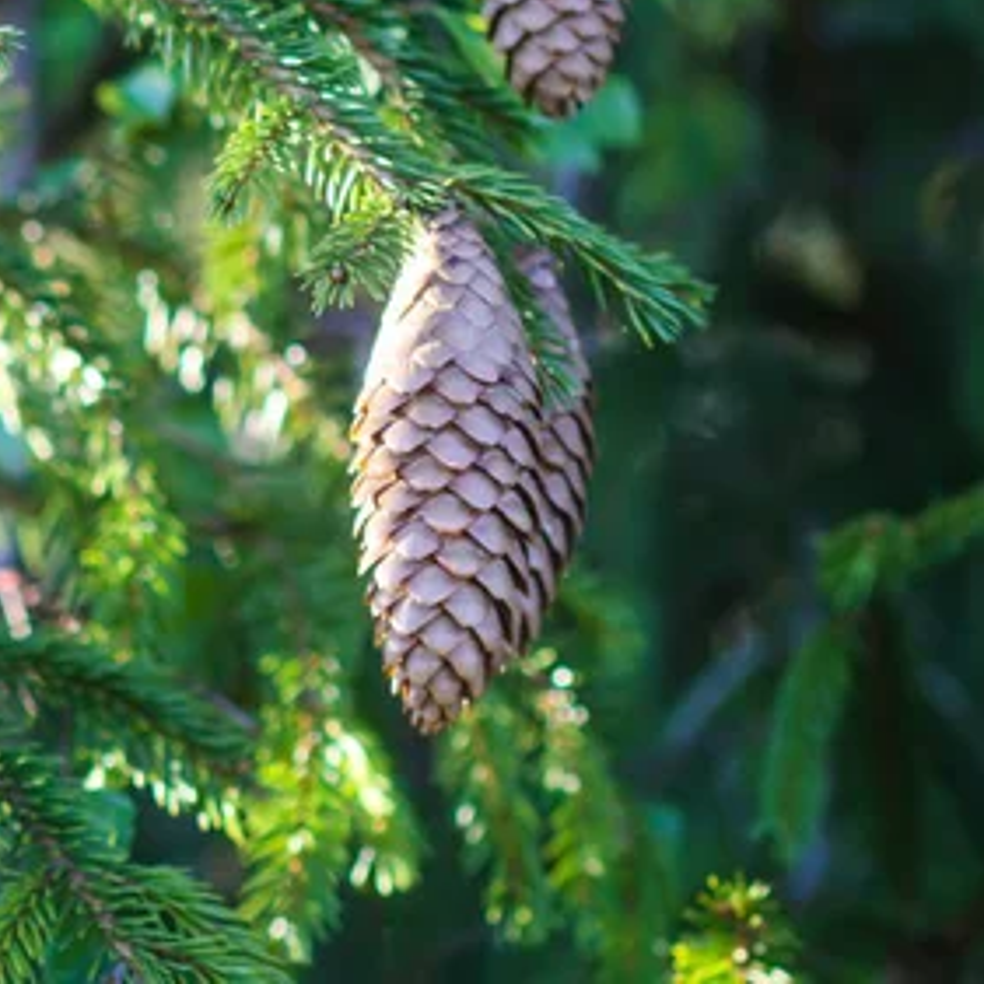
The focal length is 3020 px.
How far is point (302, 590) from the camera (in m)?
0.934
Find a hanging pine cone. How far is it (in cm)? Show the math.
Pixel: (460, 477)
Edge pixels: (439, 730), (460, 218)
Apparent size = √((460 − 439)² + (730 − 218)²) = 512 px
Real size ≈ 11.6 cm
Depth = focal length × real size / apparent size = 3020 × 11.6 / 512 = 68.4 cm
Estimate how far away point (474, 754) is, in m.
0.893
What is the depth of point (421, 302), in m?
0.692
